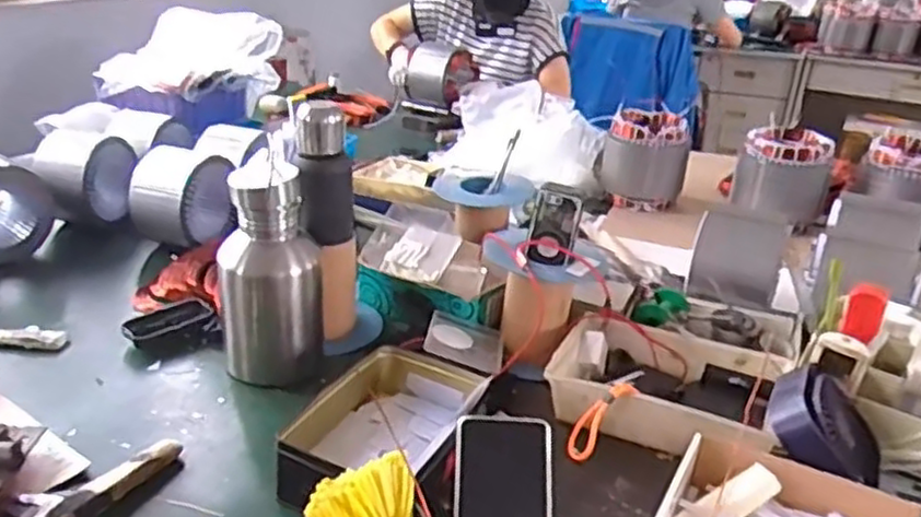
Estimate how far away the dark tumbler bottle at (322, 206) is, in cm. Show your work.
Edge pixels: (316, 100), (345, 335)
Physical span ~ 29.1 cm
Apparent span = sqrt((345 - 316)**2 + (335 - 100)**2) = 237 px
Focal length ~ 770 px
Depth = focal length * physical span / apparent span = 770 * 29.1 / 237 = 94.5 cm
